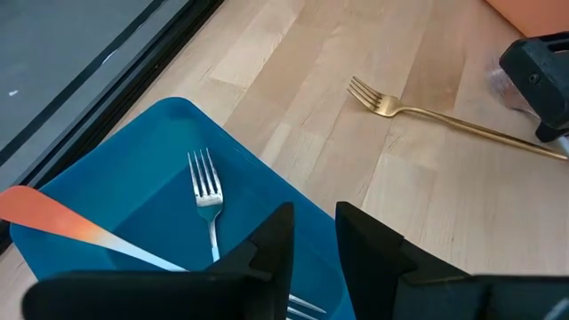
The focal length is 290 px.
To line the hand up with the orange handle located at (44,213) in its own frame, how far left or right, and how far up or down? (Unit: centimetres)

To center the orange handle located at (44,213) on the tool axis, the gripper moves 15.3cm to the left and 3.0cm down.

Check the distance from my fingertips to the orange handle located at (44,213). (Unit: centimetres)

About 16.3cm straight-line.

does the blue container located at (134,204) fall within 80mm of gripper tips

no

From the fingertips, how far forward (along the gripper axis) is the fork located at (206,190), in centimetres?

Around 11.4cm to go.

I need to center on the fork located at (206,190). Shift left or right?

My answer: left.

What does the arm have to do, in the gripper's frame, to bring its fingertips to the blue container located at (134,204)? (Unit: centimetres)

Shift 13.4cm to the left, 5.6cm down and 10.9cm forward.

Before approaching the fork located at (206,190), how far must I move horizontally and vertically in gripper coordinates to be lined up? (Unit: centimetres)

To line the gripper up with the fork located at (206,190) in its own frame, it should move 7.6cm to the left and 4.5cm down.

